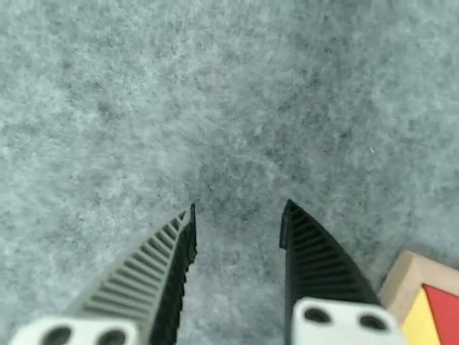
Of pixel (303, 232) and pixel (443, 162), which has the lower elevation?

Pixel (443, 162).

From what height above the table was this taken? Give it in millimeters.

129mm.

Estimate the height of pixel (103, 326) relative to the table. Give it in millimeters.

64mm.

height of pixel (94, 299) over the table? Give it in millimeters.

51mm.

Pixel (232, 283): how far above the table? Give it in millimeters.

0mm.

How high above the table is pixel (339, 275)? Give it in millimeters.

49mm.

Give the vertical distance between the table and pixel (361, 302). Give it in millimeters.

60mm.

